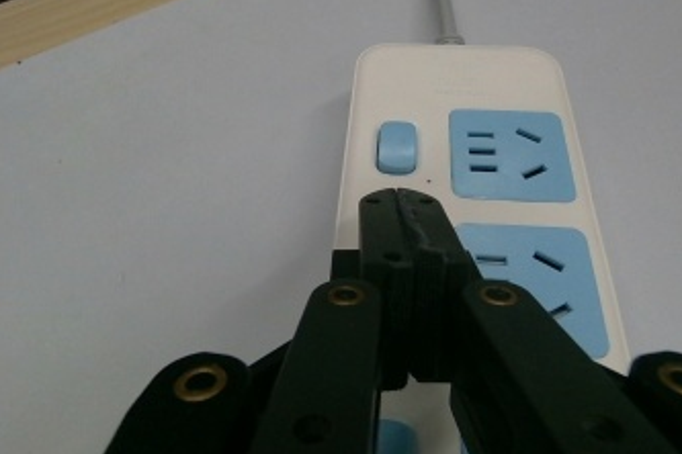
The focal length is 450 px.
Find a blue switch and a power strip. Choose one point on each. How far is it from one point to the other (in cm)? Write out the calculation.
Blue switch: at (396, 138), depth ≈ 13.2 cm
Power strip: at (461, 135), depth ≈ 13.5 cm
Difference across the image ≈ 2.0 cm
Depth difference = 13.5 - 13.2 = 0.3 cm
Straight-line distance = sqrt(difference across the image^2 + depth difference^2) = sqrt(2.0^2 + 0.3^2) = 2.0 cm
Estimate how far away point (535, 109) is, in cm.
14.0
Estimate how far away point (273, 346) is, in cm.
13.3
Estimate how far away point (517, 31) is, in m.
0.206
